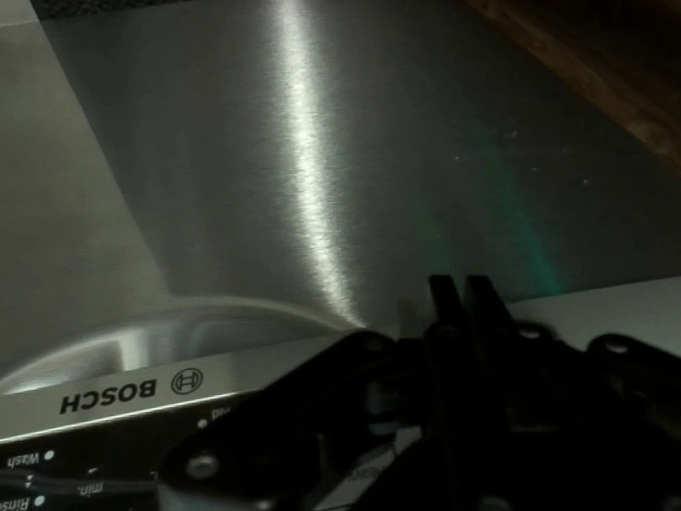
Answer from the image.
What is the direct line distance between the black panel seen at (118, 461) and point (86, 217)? 18.6 cm
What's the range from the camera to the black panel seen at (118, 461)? 17.8 cm
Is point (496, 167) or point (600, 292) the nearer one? Point (600, 292)
